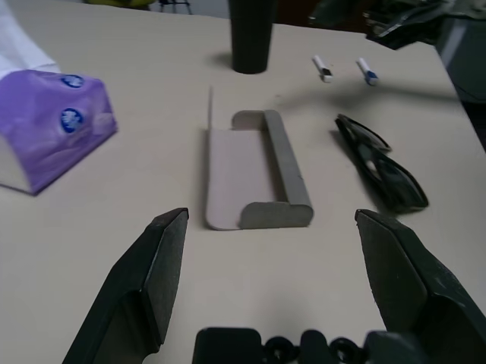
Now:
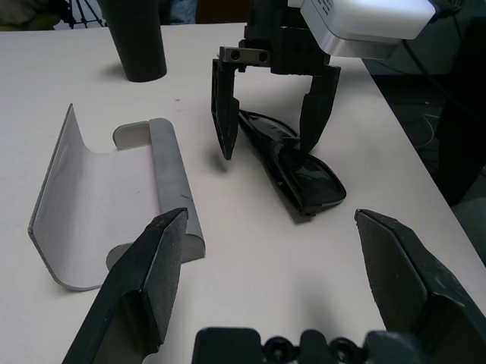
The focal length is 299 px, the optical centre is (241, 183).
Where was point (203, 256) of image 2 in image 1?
[306, 225]
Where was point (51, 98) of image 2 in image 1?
[170, 75]
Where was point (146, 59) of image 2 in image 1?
[255, 55]
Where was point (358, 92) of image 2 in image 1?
[446, 116]
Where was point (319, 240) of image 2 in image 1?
hidden
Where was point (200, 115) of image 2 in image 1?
[299, 112]
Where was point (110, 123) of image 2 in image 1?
[222, 105]
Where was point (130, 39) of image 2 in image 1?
[247, 36]
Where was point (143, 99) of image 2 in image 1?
[249, 90]
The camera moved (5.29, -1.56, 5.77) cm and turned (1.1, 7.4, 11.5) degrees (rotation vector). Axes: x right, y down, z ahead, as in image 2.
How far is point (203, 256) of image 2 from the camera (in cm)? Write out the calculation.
Same point in image 1: (306, 225)
Lens distortion: small
With the camera's turn undone = (306, 225) rotated by (-1.1, -7.4, -11.5) degrees = (274, 220)
Parallax in x = 274 - 203 = 71 px
Pixels from centre = 274 - 241 = 33 px
Depth = (focal length * move right - pixels from centre * move ahead) / parallax = (299 * 5.29 - 33 * 5.77) / 71 = (1581.71 - 190.41) / 71 = 1391.3 / 71 = 19.6 cm
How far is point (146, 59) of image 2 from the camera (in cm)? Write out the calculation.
Same point in image 1: (255, 55)
Lens distortion: small
With the camera's turn undone = (255, 55) rotated by (-1.1, -7.4, -11.5) degrees = (191, 64)
Parallax in x = 191 - 146 = 45 px
Pixels from centre = 191 - 241 = -50 px
Depth = (focal length * move right - pixels from centre * move ahead) / parallax = (299 * 5.29 - (-50) * 5.77) / 45 = (1581.71 - (-288.5)) / 45 = 1870.21 / 45 = 41.6 cm
